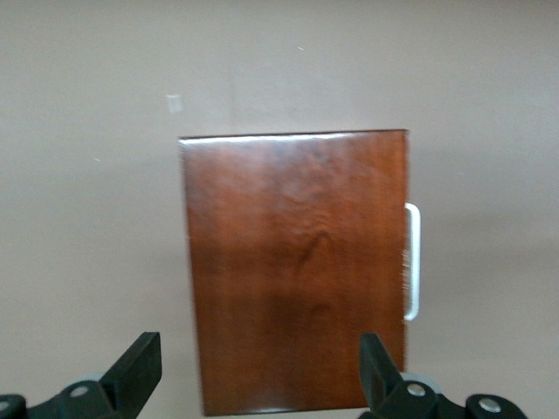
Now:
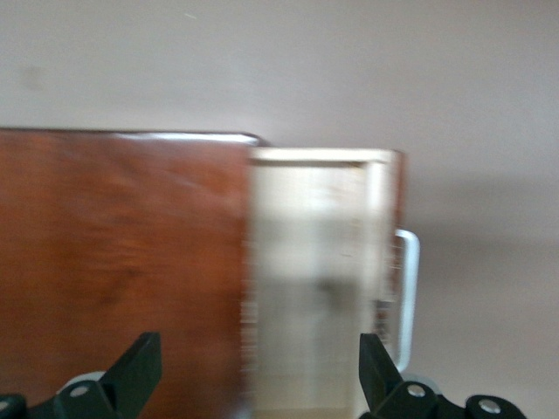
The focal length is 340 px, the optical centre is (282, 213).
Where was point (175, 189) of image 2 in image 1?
[357, 171]
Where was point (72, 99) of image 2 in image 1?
[208, 117]
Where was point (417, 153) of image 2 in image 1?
[482, 145]
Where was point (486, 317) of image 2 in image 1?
[545, 276]
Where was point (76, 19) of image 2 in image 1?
[213, 54]
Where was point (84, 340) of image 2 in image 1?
[285, 289]
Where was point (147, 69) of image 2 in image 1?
[268, 90]
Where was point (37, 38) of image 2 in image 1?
[182, 71]
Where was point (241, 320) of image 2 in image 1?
[401, 266]
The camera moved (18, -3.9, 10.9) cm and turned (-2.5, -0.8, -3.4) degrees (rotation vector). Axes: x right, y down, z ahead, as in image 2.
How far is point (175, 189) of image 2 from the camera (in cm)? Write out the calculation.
In image 1: (357, 171)
Lens distortion: small
With the camera's turn undone = (357, 171) rotated by (2.5, 0.8, 3.4) degrees = (365, 160)
Parallax in x = 365 - 175 = 190 px
Pixels from centre = 365 - 282 = 83 px
Depth = (focal length * move right - pixels from centre * move ahead) / parallax = (340 * 18 - 83 * 10.9) / 190 = (6120 - 904.7) / 190 = 5215.3 / 190 = 27.4 cm
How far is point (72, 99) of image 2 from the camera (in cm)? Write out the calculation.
In image 1: (208, 117)
Lens distortion: small
With the camera's turn undone = (208, 117) rotated by (2.5, 0.8, 3.4) degrees = (218, 97)
Parallax in x = 218 - 72 = 146 px
Pixels from centre = 218 - 282 = -64 px
Depth = (focal length * move right - pixels from centre * move ahead) / parallax = (340 * 18 - (-64) * 10.9) / 146 = (6120 - (-697.6)) / 146 = 6817.6 / 146 = 46.7 cm
